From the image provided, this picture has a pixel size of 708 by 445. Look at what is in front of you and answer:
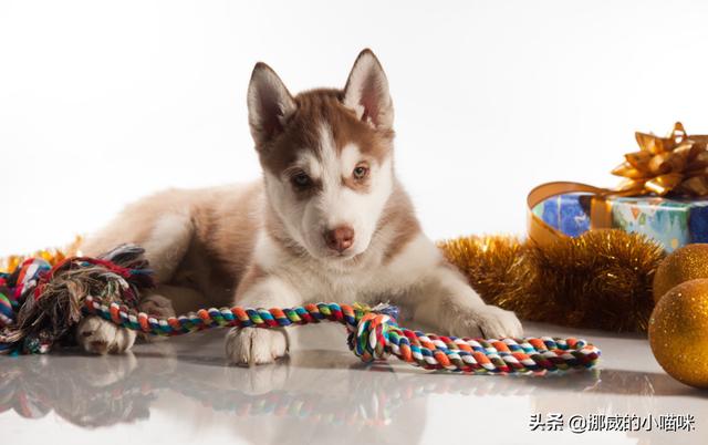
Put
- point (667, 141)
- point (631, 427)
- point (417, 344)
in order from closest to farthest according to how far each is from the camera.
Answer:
point (631, 427), point (417, 344), point (667, 141)

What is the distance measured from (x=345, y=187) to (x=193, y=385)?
2.51 ft

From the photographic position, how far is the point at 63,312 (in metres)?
2.45

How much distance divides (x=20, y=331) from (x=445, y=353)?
1288mm

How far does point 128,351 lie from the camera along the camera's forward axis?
250 centimetres

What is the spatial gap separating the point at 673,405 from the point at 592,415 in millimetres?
211

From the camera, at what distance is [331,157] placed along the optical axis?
8.27 ft

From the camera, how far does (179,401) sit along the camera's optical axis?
6.74 feet

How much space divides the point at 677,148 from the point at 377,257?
1271mm

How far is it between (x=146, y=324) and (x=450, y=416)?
0.98 meters

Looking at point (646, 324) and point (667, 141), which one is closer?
point (646, 324)

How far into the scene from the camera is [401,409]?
6.43ft

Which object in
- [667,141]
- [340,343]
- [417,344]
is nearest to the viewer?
[417,344]

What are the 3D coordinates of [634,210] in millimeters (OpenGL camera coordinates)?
(1030, 43, -2977)

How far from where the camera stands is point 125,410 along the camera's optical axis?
2018mm

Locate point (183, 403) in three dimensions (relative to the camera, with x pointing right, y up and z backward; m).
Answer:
(-0.43, -0.46, -2.04)

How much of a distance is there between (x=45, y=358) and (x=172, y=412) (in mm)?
648

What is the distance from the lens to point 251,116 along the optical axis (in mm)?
2717

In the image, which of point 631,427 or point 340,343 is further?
point 340,343

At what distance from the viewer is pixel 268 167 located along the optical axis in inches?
106

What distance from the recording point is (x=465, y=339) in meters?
2.28

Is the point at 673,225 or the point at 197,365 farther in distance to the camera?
the point at 673,225

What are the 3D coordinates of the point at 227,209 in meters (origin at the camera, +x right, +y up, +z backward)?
(-0.53, 0.05, -3.36)
